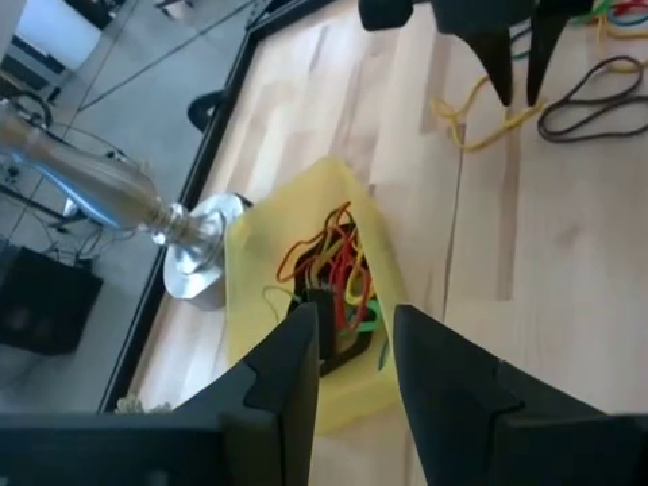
The spot at (386, 189) is at a depth of 15.1 inches.
The distance between the camera and the spot at (27, 134) comes out to 13.1 inches.
Straight-line distance, the spot at (596, 49) to the spot at (27, 134): 17.0 inches.
The z-distance from the camera to the spot at (222, 382) is 2.6 inches.
The spot at (29, 355) appears at a camera distance of 109.6 inches.
Looking through the camera, the spot at (88, 346) is about 94.1 inches away.
Seen from the camera, of the spot at (596, 49) and the spot at (554, 374) the further one is the spot at (596, 49).
